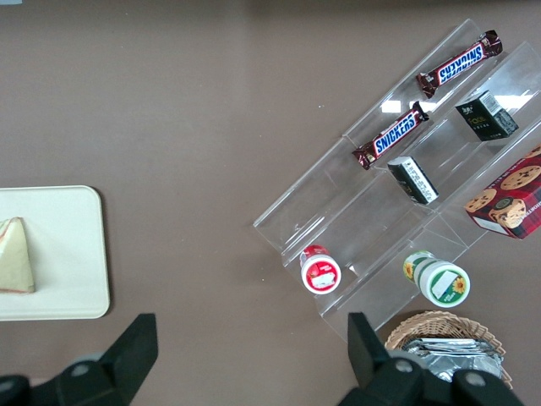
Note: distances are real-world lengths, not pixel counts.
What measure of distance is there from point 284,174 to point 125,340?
1.679ft

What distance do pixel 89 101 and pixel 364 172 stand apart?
0.513 m

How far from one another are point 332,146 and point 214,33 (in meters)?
0.287

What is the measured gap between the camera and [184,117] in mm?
605

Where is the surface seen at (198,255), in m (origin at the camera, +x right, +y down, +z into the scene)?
(-0.146, 0.103, 0.633)

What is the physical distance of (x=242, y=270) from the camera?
24.93 inches

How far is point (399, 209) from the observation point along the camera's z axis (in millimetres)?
615

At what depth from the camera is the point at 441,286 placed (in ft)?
1.249

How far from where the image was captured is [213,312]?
644 millimetres

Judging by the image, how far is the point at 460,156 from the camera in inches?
23.61

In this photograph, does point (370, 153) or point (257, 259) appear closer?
point (370, 153)

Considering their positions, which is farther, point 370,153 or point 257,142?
point 257,142

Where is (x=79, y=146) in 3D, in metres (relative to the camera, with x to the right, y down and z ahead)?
(-0.357, -0.098, 0.616)

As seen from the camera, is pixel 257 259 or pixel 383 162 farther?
pixel 257 259

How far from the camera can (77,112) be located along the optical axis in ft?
1.998

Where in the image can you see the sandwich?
(16, 255)

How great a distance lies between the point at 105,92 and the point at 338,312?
56.9 centimetres

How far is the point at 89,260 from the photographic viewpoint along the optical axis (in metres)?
0.637
